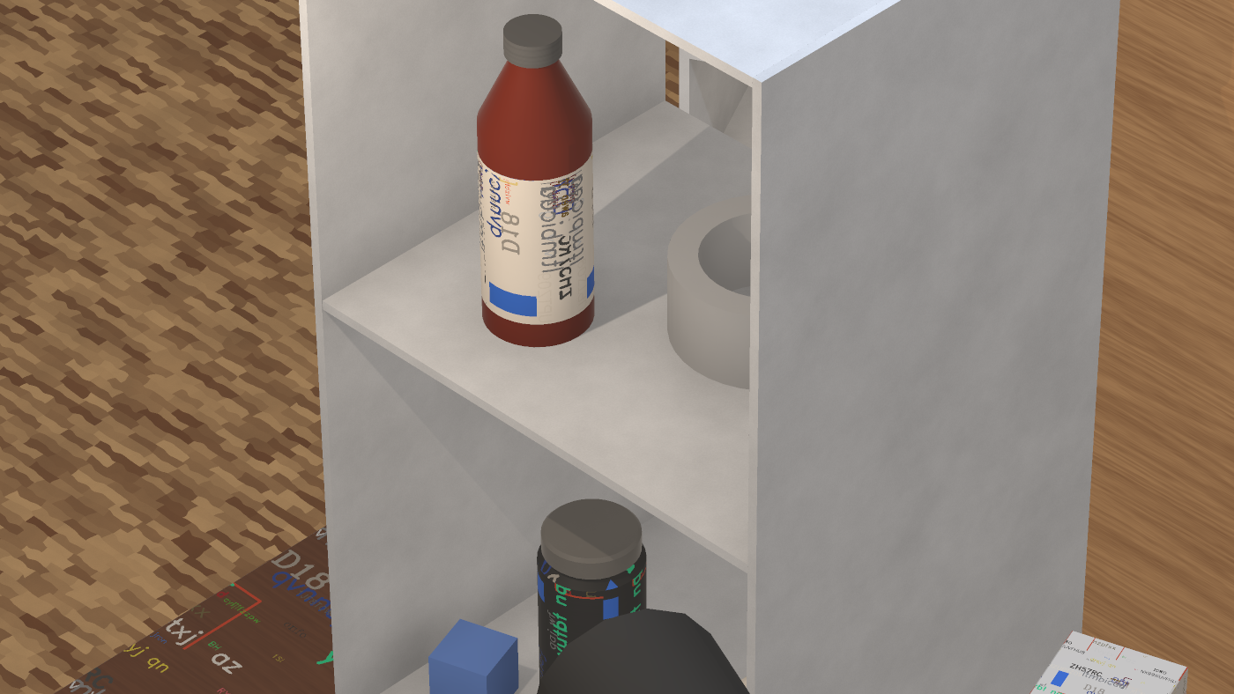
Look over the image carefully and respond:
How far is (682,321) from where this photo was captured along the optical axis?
275.6 cm

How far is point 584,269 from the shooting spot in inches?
108.99

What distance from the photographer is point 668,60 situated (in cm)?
470.8

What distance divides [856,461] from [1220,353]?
2.113ft

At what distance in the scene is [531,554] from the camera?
3059 millimetres

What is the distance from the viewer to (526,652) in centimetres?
303.8

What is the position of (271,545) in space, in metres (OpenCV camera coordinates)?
(-0.272, 0.156, 4.179)

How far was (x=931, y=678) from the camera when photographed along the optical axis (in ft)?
9.210

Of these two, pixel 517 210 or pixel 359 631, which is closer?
pixel 517 210

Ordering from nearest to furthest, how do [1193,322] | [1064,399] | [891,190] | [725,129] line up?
[891,190] < [1064,399] < [1193,322] < [725,129]

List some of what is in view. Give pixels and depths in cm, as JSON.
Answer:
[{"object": "jar", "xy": [587, 572], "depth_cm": 289.7}]

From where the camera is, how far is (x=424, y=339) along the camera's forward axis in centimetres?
278.8

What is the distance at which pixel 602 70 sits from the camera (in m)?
2.906

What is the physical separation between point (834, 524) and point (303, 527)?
156.8 cm

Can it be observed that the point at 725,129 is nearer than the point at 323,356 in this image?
No

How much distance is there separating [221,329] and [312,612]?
1.344 metres

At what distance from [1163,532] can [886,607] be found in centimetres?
66.0

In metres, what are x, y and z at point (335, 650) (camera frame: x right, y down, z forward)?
(-0.157, 0.169, 2.968)
